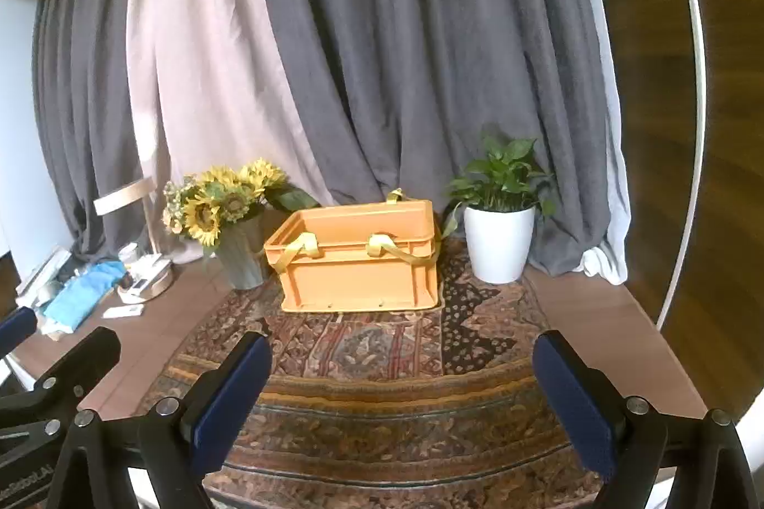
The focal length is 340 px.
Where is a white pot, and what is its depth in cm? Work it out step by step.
Location: (499, 239)
Edges: (467, 245), (529, 245)
Size in the image = 529 − 467 = 62 px
Real size ≈ 12.0 cm
Depth = focal length × real size ÷ size in the image = 340 × 12.0 ÷ 62 = 65.8 cm
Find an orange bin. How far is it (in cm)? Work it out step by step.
Location: (370, 256)
Edges: (267, 258), (438, 252)
Size in the image = √((438 − 267)² + (258 − 252)²) = 171 px
Real size ≈ 29.3 cm
Depth = focal length × real size ÷ size in the image = 340 × 29.3 ÷ 171 = 58.3 cm
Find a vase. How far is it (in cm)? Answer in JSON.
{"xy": [241, 241], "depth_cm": 64.8}
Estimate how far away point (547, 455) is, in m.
0.303
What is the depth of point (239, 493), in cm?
27.8
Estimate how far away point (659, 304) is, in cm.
45.2
